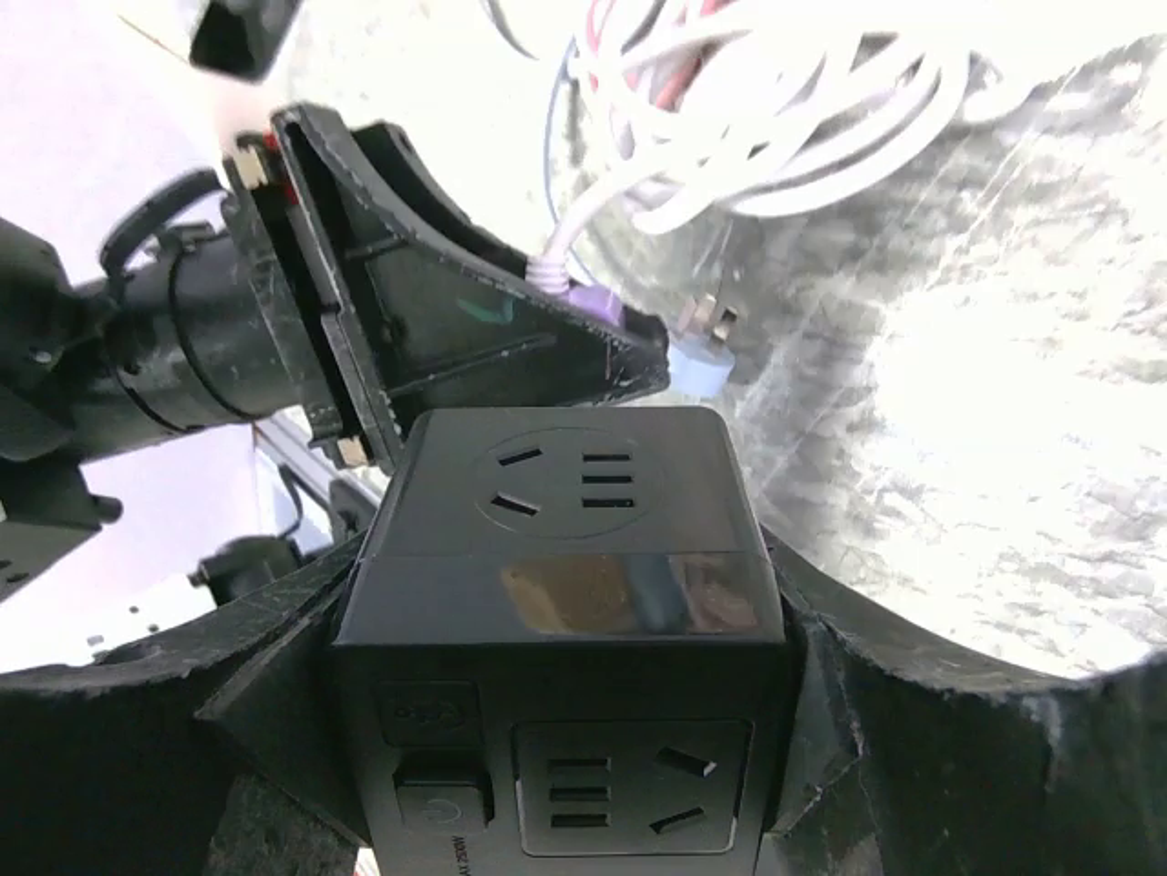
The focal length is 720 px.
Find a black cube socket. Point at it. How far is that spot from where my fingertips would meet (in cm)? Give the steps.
Where the fingertips would meet: at (571, 523), depth ≈ 14.9 cm
Black cube socket: at (566, 661), depth ≈ 8.5 cm
Ahead = object depth − fingertip depth = 8.5 − 14.9 = -6.4 cm
Right of the fingertips ≈ 0.2 cm
Down from the fingertips ≈ 0.9 cm
Distance = √(ahead² + right² + down²) = √((-6.4)² + 0.2² + 0.9²) = 6.5 cm
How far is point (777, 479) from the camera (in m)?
0.306
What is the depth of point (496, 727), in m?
0.090
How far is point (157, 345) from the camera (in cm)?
21.0
